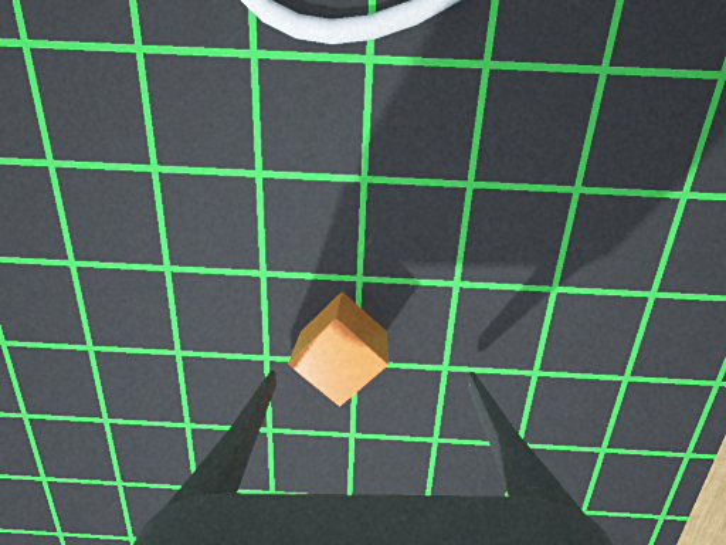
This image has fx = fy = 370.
1. Would the gripper still be short of the spot at pixel (x=63, y=420) after advancing 1 inch in the direction it points?
No
2. How much more must the gripper move forward for its fingers to be level with the spot at pixel (x=125, y=476)?
0.4 inches
3. how far left or right do the fingers have to go to be in line with the cube
Left 0.4 inches
4. How far in front of the end effector tip, along its axis, is the spot at pixel (x=82, y=188)?
0.6 inches
5. To center the spot at pixel (x=63, y=420) on the gripper's axis, what sideways and vertical motion is required?
Left 5.9 inches, down 1.4 inches
6. Based on this wrist cam shot, is the spot at pixel (x=125, y=476) left of where the TCP is now?
Yes
